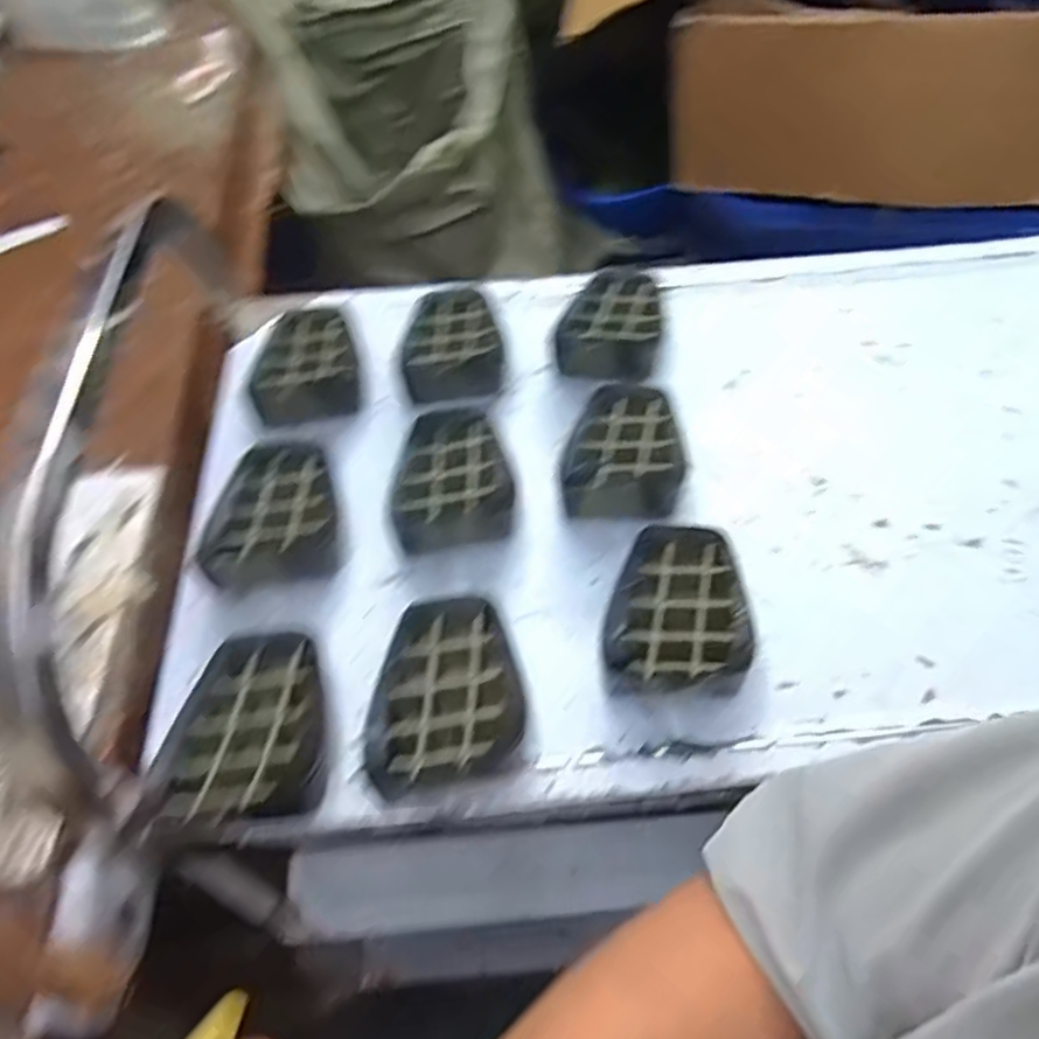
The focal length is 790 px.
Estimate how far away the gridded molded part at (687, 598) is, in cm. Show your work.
Edges: (677, 527), (677, 691)
True size ≈ 9.6 cm
Size in the image = 691 - 527 = 164 px
Depth = focal length · true size / size in the image = 790 · 9.6 / 164 = 46.2 cm
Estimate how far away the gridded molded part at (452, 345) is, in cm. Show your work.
Edges: (452, 289), (452, 401)
True size ≈ 8.9 cm
Size in the image = 401 - 289 = 112 px
Depth = focal length · true size / size in the image = 790 · 8.9 / 112 = 62.8 cm
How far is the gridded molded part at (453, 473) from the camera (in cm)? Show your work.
Edges: (452, 410), (452, 547)
True size ≈ 9.3 cm
Size in the image = 547 - 410 = 137 px
Depth = focal length · true size / size in the image = 790 · 9.3 / 137 = 53.6 cm
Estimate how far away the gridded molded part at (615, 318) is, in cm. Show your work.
Edges: (611, 268), (611, 380)
True size ≈ 8.9 cm
Size in the image = 380 - 268 = 112 px
Depth = focal length · true size / size in the image = 790 · 8.9 / 112 = 62.8 cm
